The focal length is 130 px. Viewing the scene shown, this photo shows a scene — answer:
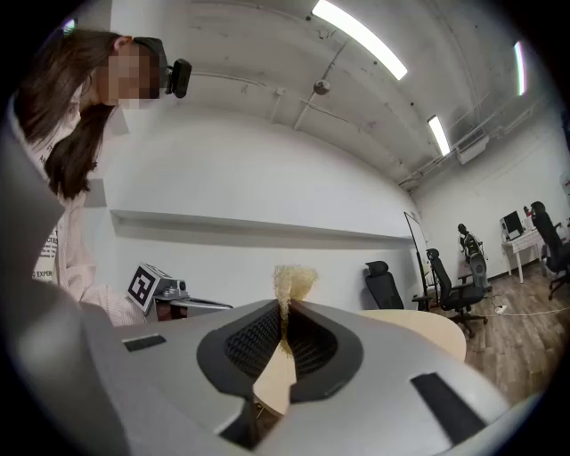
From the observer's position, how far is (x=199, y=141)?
100.4cm

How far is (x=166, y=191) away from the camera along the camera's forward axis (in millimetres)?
750

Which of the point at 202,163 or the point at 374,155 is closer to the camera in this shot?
the point at 202,163

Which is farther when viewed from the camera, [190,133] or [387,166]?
[387,166]

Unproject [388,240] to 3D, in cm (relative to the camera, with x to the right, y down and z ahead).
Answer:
(167.5, 17.0, 188.8)

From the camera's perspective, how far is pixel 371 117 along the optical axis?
1.651 metres

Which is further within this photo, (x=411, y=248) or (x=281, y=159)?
(x=411, y=248)

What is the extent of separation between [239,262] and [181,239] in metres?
0.450

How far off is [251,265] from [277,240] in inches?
11.83

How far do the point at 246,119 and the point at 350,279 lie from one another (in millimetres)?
2244

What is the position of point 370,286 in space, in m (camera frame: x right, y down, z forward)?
(0.843, 0.561, 1.171)

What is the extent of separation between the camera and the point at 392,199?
2.243 metres

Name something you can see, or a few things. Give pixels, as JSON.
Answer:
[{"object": "sponge", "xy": [293, 280]}]

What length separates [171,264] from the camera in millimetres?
726

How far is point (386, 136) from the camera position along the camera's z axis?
6.310 feet

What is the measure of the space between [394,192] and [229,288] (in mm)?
3485

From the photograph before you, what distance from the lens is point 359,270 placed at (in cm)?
139.0

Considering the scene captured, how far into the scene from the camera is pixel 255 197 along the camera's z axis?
39.94 inches
